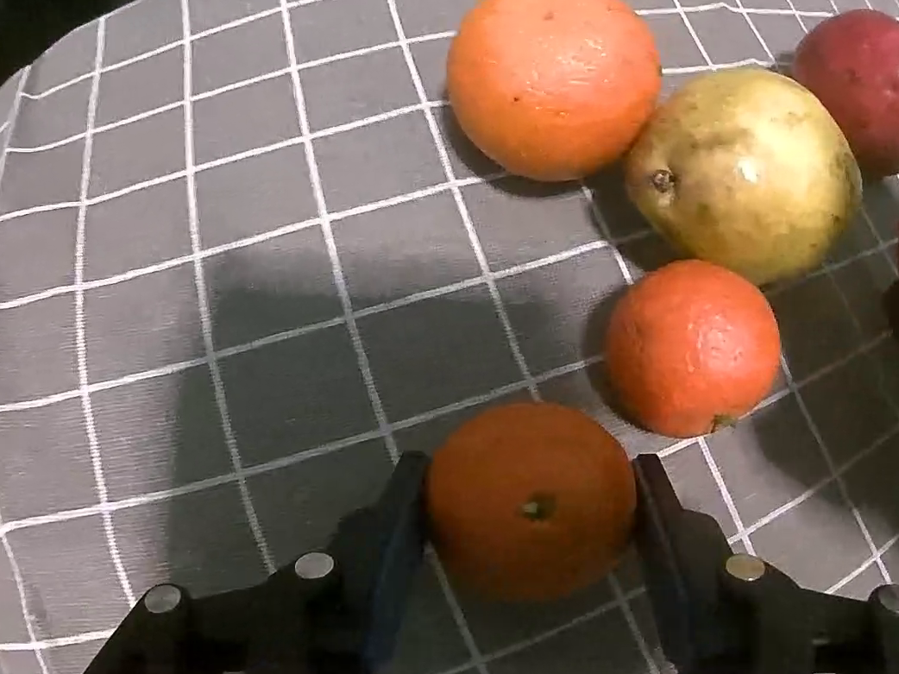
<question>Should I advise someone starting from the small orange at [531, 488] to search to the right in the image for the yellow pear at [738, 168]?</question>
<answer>yes</answer>
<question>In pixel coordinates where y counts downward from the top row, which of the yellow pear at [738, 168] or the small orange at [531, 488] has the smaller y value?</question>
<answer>the yellow pear</answer>
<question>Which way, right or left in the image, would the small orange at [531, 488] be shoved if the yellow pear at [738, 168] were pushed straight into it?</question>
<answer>left</answer>
